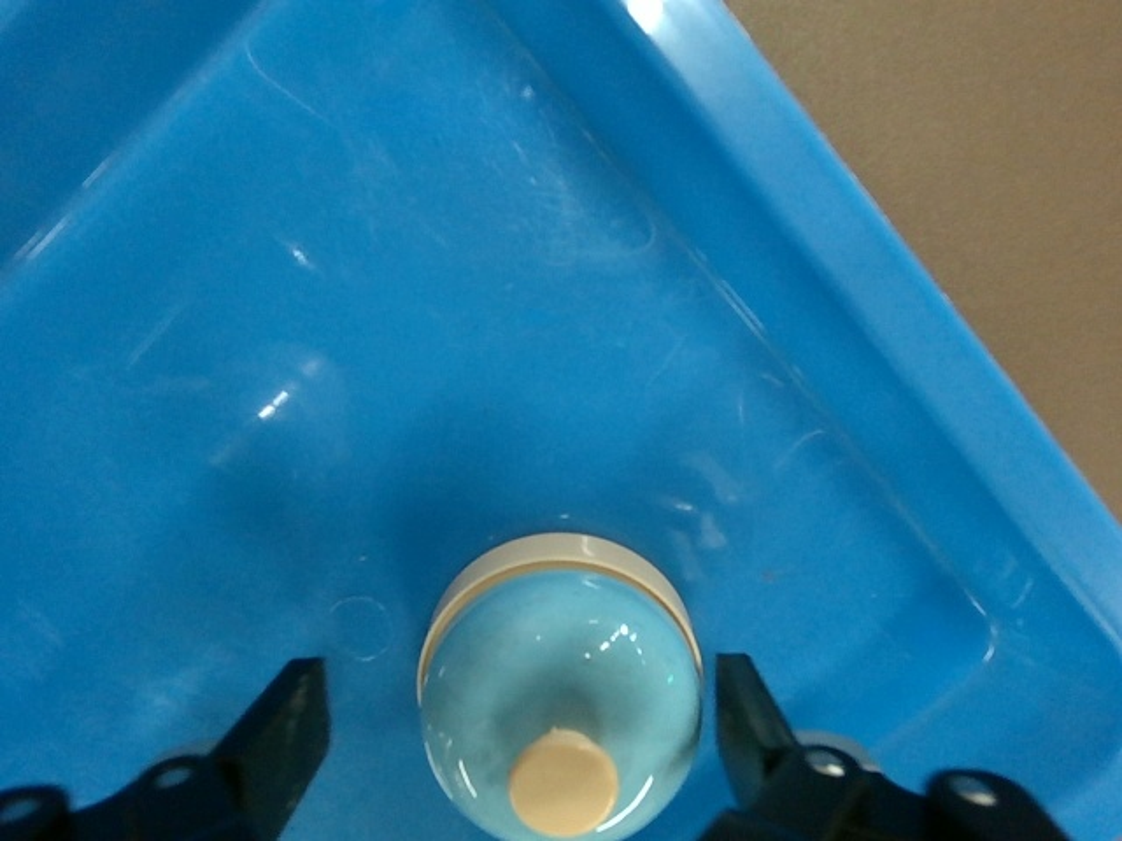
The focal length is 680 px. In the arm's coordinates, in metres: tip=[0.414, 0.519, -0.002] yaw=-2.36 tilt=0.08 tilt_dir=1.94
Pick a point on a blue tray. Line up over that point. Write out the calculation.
Blue tray: pixel (842, 226)
Where the gripper would land: (520, 670)
Gap right in the picture ≈ 0.060 m
Gap up in the picture ≈ 0.100 m
Picture right, in the arm's axes = (cos(yaw), sin(yaw)) = (cos(-2.36), sin(-2.36)) = (-0.710, -0.704)
Picture up, in the arm's axes = (-sin(yaw), cos(yaw)) = (0.704, -0.710)
Move = gap right × picture right + gap up × picture up = 0.060 × (-0.710, -0.704) + 0.100 × (0.704, -0.710) = (0.028, -0.113) m
Goal = tip + move = (0.414, 0.519) + (0.028, -0.113) = (0.442, 0.406) m
Length of the move = √(0.028² + (-0.113)²) = 0.116 m
Lined up before the move (within 0.02 m)? 0.116 ≥ 0.02, so no
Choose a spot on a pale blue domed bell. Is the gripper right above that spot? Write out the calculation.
Pale blue domed bell: pixel (561, 677)
Where the gripper would land: (520, 670)
Gap right in the picture ≈ 0.011 m
Gap up in the picture ≈ 0.018 m
Picture right, in the arm's axes = (cos(yaw), sin(yaw)) = (cos(-2.36), sin(-2.36)) = (-0.710, -0.704)
Picture up, in the arm's axes = (-sin(yaw), cos(yaw)) = (0.704, -0.710)
Move = gap right × picture right + gap up × picture up = 0.011 × (-0.710, -0.704) + 0.018 × (0.704, -0.710) = (0.005, -0.021) m
Goal = tip + move = (0.414, 0.519) + (0.005, -0.021) = (0.419, 0.498) m
Length of the move = √(0.005² + (-0.021)²) = 0.022 m
Lined up (within 0.02 m)? 0.022 ≥ 0.02, so no
